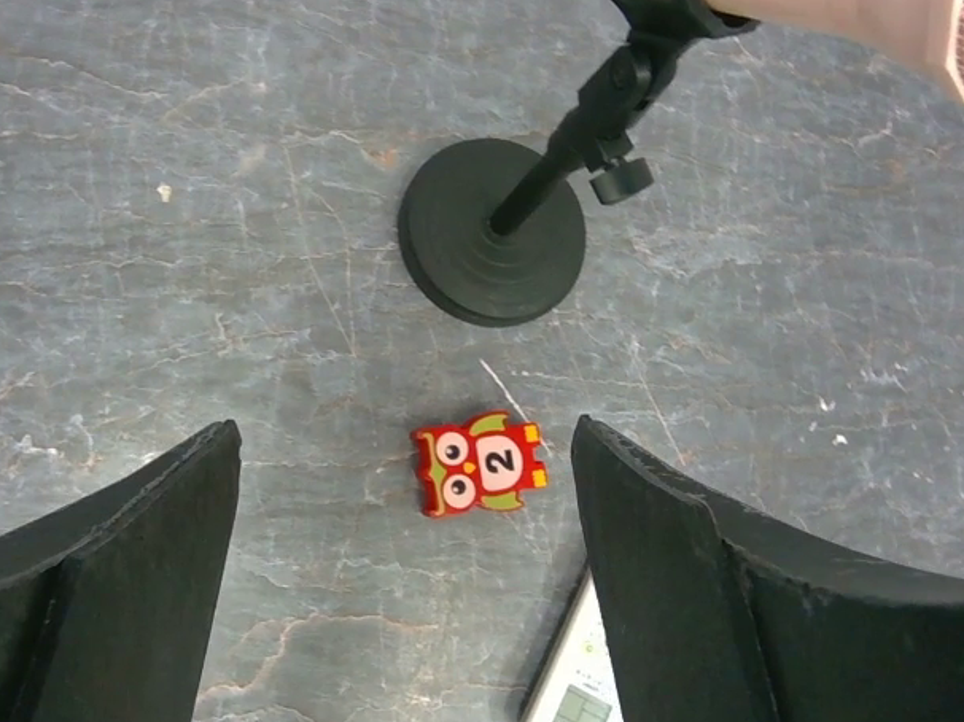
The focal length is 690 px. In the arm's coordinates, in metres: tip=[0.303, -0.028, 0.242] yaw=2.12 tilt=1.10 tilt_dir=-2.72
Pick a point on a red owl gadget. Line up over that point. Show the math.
Red owl gadget: pixel (478, 466)
Spot straight below the gripper: (306, 474)
Offset right in the image ≈ 0.091 m
Offset up in the image ≈ 0.004 m
Image right, in the arm's axes = (cos(yaw), sin(yaw)) = (cos(2.12), sin(2.12)) = (-0.522, 0.853)
Image up, in the arm's axes = (-sin(yaw), cos(yaw)) = (-0.853, -0.522)
Move = offset right × image right + offset up × image up = 0.091 × (-0.522, 0.853) + 0.004 × (-0.853, -0.522) = (-0.051, 0.076) m
Target = tip + move = (0.303, -0.028) + (-0.051, 0.076) = (0.252, 0.048) m
Distance to move = √((-0.051)² + 0.076²) = 0.092 m
Already lined up (within 0.02 m)? 0.092 ≥ 0.02, so no
